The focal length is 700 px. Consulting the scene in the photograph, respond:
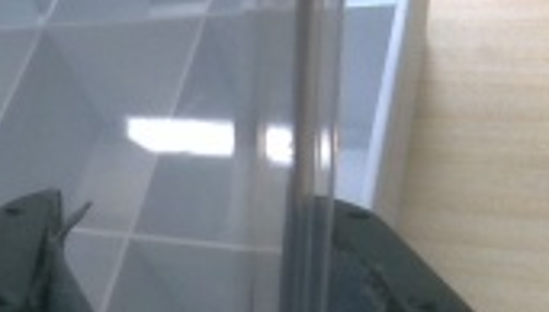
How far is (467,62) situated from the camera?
10.50 inches

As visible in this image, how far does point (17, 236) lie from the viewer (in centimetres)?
8.5

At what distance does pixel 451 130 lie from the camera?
253 mm

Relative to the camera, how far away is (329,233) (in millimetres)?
97

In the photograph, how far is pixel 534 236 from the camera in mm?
227

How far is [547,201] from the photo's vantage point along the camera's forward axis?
0.23m

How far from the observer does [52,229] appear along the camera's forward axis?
91 millimetres

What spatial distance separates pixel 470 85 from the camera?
0.857 feet

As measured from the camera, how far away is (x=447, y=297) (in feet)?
0.26
